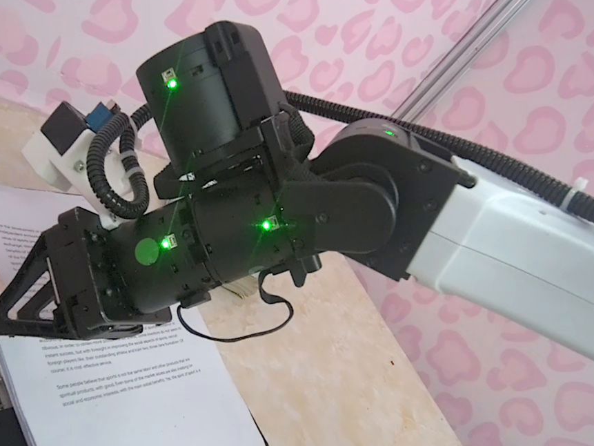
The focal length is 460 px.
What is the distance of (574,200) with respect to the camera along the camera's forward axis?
0.237 m

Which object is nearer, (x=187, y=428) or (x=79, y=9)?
(x=187, y=428)

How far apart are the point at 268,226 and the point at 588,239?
146mm

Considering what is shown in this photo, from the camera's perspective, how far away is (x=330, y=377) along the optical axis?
58.6 centimetres

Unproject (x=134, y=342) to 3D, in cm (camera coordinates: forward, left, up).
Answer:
(38.8, 14.5, -9.9)

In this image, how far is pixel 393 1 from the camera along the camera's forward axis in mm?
761

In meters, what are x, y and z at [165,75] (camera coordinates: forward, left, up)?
(0.239, 0.069, 0.069)

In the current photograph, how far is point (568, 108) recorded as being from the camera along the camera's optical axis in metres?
0.806

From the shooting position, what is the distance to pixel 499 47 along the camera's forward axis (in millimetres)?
883

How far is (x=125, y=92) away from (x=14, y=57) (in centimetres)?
13.7

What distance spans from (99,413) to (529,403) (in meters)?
0.680

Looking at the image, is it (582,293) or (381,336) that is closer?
(582,293)

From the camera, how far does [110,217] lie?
274mm

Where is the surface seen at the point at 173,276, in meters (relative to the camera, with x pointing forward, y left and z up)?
(0.259, 0.073, -0.029)

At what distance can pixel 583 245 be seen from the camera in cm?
22.2

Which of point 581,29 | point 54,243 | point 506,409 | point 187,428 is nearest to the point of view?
point 54,243

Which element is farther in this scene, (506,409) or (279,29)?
(506,409)

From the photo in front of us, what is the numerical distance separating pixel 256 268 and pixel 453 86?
762 mm

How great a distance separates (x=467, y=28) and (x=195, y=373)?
74.4cm

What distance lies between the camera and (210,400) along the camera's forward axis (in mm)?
404

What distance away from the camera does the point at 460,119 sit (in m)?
0.899

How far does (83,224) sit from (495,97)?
0.792 metres

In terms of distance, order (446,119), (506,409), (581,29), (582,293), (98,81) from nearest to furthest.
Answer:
(582,293) < (98,81) < (506,409) < (581,29) < (446,119)
